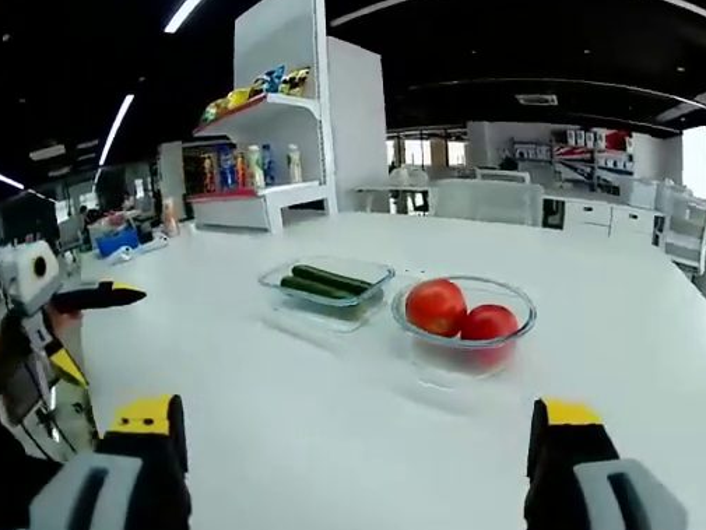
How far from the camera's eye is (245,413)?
26.5 centimetres

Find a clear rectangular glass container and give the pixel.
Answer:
(326, 291)

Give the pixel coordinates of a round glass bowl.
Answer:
(464,323)

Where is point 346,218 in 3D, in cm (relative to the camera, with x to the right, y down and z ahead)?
(-2.9, -19.6, 124.5)

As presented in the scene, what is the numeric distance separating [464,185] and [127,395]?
1.225 m

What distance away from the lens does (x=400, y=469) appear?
196 millimetres

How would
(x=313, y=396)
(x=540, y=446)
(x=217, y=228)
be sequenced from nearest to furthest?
(x=540, y=446) < (x=313, y=396) < (x=217, y=228)

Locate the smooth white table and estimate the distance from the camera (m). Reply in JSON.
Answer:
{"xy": [353, 484], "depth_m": 0.186}

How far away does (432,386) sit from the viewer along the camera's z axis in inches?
11.36

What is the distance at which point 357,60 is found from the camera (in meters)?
2.916

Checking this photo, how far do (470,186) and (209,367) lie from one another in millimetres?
1103

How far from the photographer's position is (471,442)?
209mm

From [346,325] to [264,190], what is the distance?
0.785 m

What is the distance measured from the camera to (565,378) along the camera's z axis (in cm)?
25.3

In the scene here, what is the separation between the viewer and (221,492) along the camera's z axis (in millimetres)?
170

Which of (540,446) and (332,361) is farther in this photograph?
(332,361)

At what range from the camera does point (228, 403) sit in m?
0.277

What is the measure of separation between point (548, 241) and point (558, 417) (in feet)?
2.811

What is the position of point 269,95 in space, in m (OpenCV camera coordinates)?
(-0.323, -0.644, 0.961)

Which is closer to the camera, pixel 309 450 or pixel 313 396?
pixel 309 450
